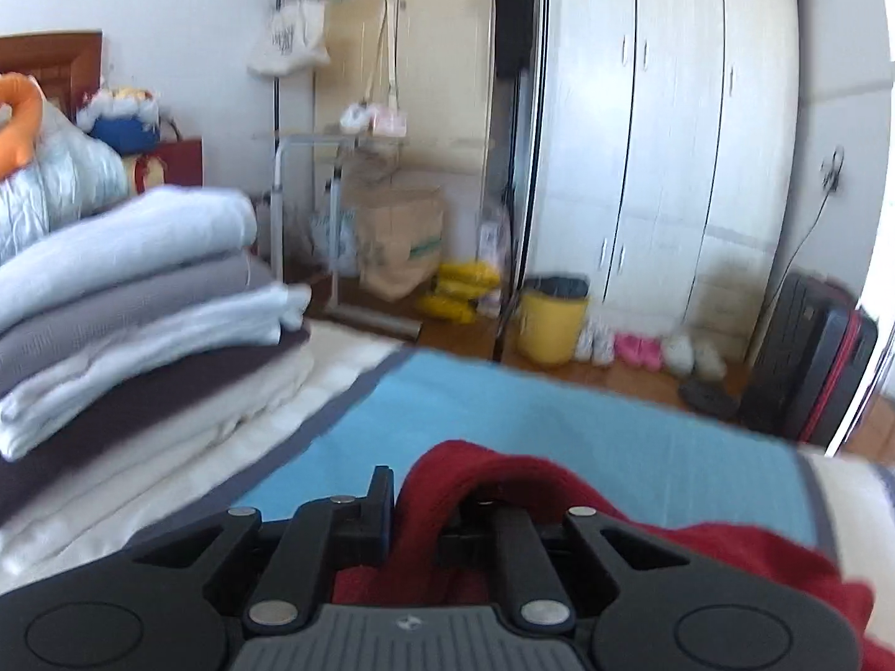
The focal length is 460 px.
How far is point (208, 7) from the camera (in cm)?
109.9
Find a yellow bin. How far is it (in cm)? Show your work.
Position in the image: (549, 322)
Opposite edges: (538, 364), (560, 279)
Size in pixels = √((560 − 538)² + (364 − 279)²) = 88 px
Physical size ≈ 28.7 cm
Distance = focal length × physical size ÷ size in pixels = 460 × 28.7 ÷ 88 = 150.0 cm
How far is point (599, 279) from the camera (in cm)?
165.0
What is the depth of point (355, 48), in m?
1.61
